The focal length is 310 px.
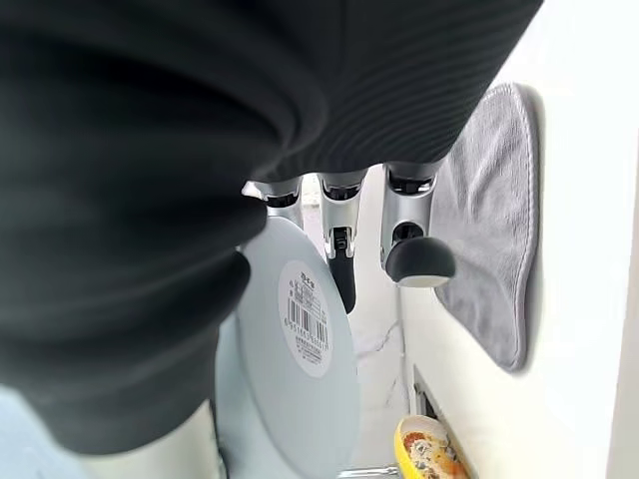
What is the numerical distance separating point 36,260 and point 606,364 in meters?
0.304

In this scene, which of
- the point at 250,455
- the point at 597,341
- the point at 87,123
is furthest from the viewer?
the point at 597,341

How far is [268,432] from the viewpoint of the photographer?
83 millimetres

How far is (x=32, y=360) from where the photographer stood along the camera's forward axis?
52mm

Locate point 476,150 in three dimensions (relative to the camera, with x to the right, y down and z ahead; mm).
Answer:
(199, -122, 364)

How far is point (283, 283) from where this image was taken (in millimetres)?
105

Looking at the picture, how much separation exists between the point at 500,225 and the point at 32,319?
0.367 metres

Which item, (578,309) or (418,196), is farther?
(578,309)

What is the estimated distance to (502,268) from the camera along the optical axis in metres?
0.322

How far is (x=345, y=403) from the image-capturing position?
0.123 meters

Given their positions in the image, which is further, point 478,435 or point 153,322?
point 478,435

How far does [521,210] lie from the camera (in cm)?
28.5

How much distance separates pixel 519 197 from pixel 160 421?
1.084ft

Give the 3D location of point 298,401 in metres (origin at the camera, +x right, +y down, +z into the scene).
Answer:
(-0.002, 0.045, 0.097)

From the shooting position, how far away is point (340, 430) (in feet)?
0.380

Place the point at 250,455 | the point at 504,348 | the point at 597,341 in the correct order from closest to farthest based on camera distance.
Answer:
the point at 250,455, the point at 597,341, the point at 504,348

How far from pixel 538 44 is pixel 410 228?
25.5 cm

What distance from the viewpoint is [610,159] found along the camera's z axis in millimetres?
201

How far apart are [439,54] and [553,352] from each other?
11.55 inches

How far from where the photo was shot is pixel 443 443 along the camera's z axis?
0.469 metres

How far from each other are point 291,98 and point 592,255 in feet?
0.852

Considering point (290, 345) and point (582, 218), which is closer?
point (290, 345)

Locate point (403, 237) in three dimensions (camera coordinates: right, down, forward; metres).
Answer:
(0.044, -0.008, 0.139)
